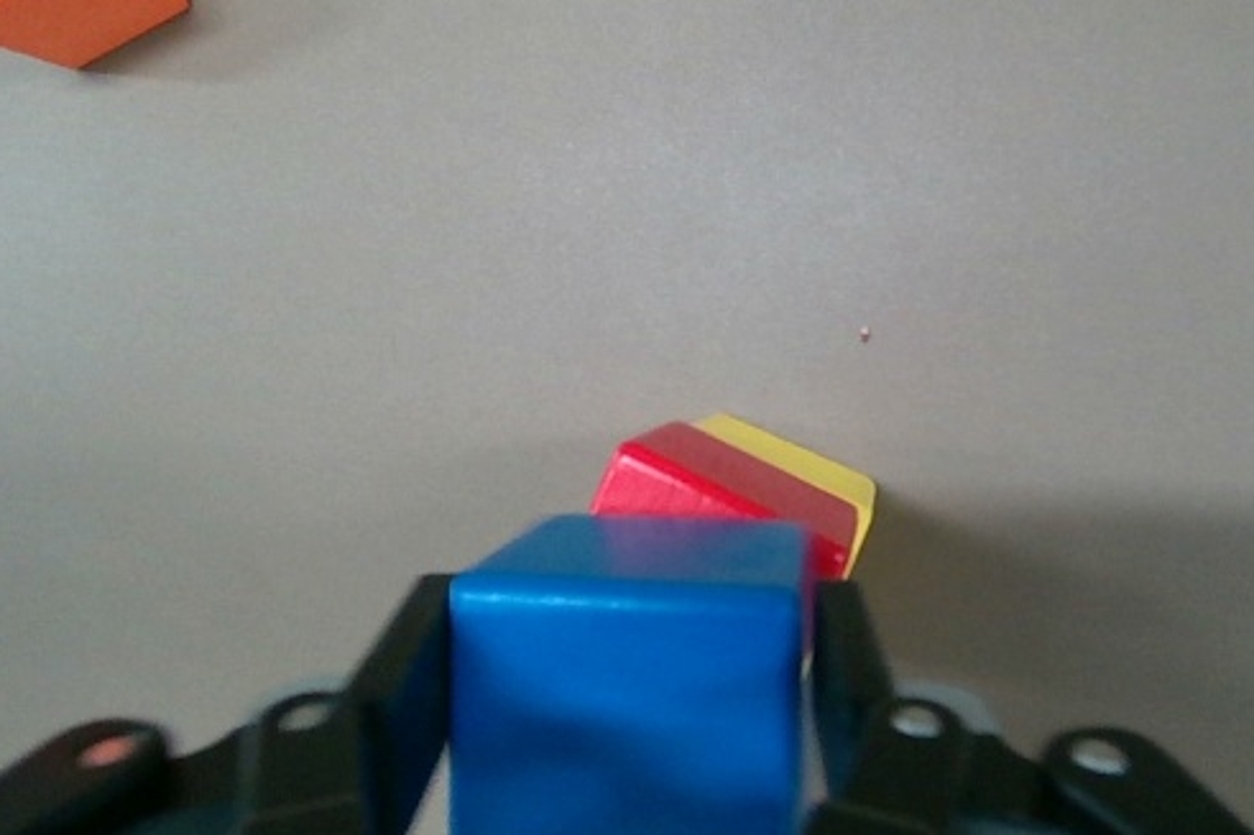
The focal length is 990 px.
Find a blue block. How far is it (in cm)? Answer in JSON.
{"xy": [621, 649], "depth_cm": 13.3}
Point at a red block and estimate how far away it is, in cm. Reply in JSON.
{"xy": [672, 471], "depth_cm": 19.1}
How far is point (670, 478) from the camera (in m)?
0.190
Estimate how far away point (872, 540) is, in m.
0.277
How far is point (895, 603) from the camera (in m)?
0.274
